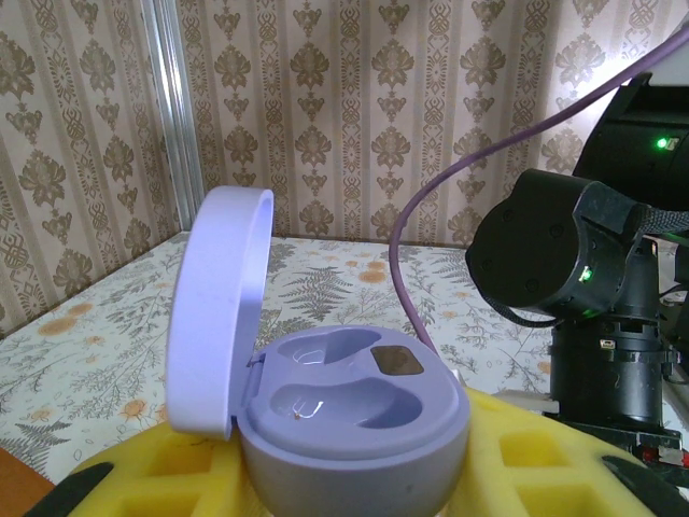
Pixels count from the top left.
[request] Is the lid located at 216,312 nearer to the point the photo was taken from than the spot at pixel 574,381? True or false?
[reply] True.
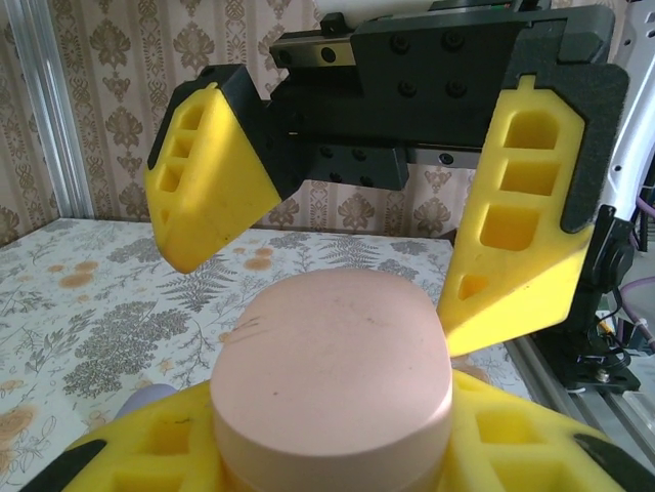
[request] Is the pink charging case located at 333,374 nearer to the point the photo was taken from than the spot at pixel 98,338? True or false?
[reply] True.
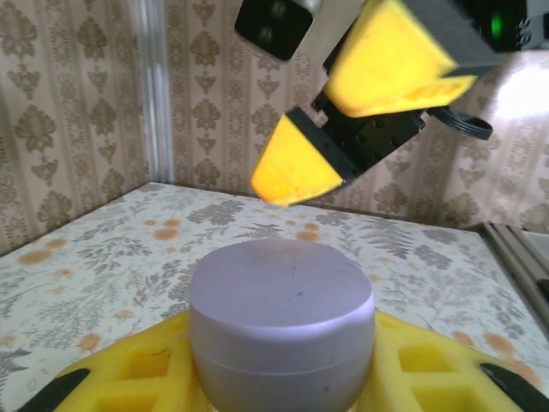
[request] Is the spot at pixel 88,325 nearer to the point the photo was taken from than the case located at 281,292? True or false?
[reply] False.
